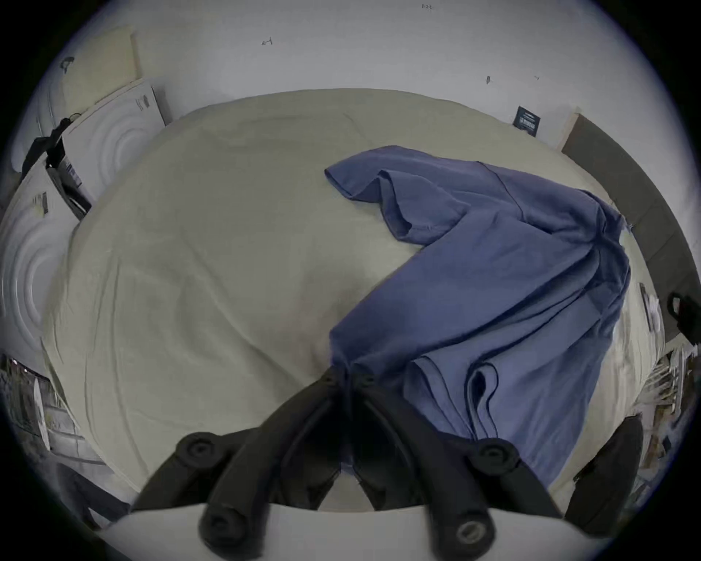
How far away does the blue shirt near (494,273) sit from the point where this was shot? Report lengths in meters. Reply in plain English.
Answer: I'd say 0.147 m.
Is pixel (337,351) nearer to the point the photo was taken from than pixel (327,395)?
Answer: No
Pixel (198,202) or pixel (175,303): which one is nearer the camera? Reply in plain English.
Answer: I'd say pixel (175,303).
